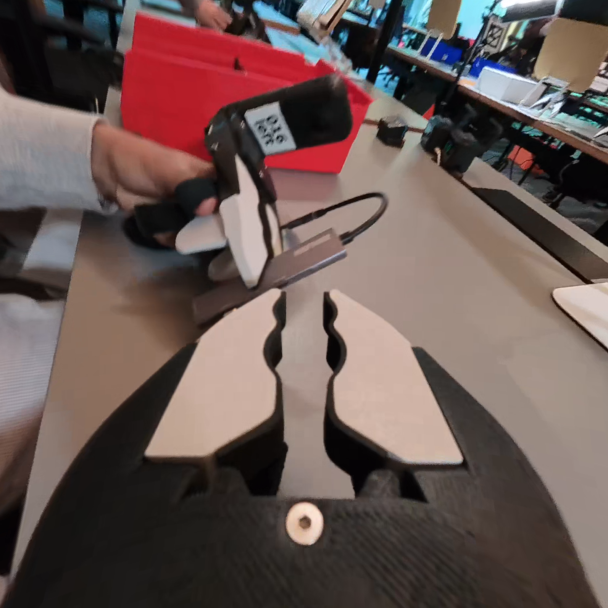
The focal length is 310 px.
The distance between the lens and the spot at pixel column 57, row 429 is 6.3 inches.
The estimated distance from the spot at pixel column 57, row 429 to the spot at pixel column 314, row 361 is 6.1 inches.
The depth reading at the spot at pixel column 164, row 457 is 2.5 inches.
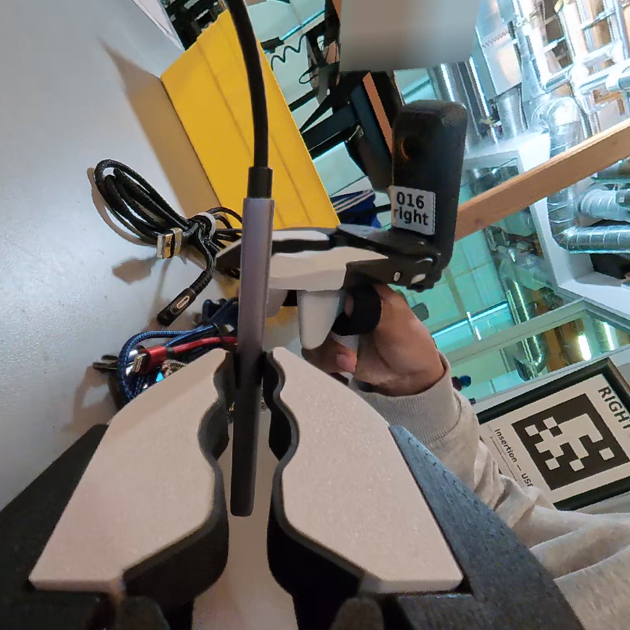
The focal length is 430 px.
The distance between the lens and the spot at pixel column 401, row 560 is 2.5 inches.
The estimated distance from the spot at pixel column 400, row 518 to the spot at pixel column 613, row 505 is 142.3 inches.
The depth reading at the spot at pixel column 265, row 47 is 140.2 inches.
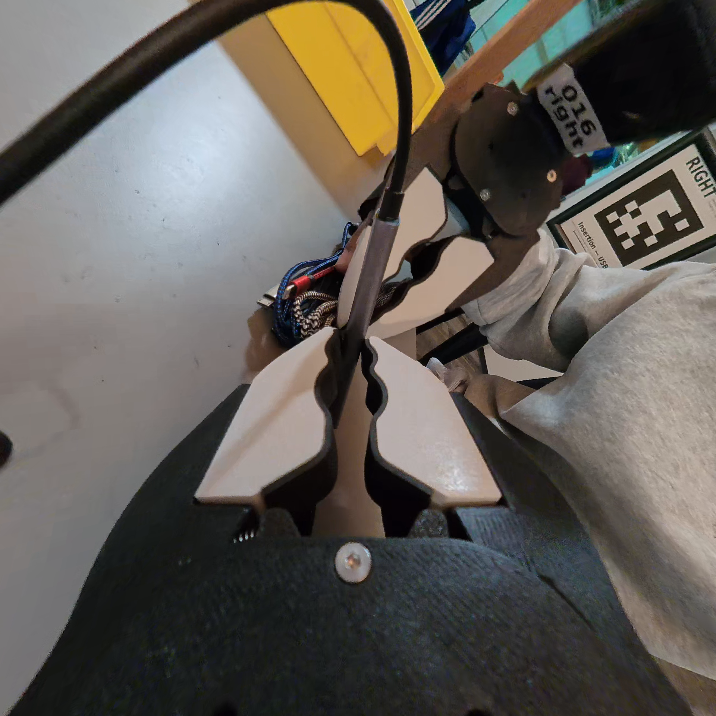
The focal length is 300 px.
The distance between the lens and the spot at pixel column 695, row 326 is 10.5 inches.
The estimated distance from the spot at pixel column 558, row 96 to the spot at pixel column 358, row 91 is 10.0 inches.
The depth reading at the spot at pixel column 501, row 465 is 2.8 inches.
